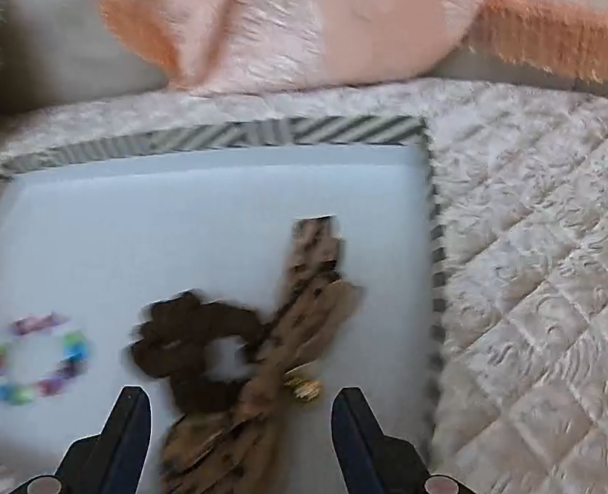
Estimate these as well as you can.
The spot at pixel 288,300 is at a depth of 0.197 meters.
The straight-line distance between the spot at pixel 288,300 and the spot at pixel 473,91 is 0.238 meters.
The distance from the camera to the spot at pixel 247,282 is 0.239 meters.
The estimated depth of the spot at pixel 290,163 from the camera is 0.289 meters.
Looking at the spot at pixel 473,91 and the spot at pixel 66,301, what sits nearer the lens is the spot at pixel 66,301.
